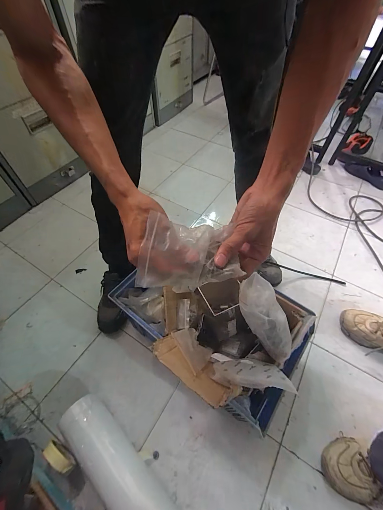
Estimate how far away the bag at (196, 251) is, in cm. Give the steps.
Edges: (136, 272), (245, 273)
Real span ~ 14.5 cm
Apparent span = sqrt((245 - 136)**2 + (273 - 272)**2) = 109 px
Focal length ~ 220 px
Distance from the camera = focal length * real span / apparent span = 220 * 14.5 / 109 = 29.3 cm
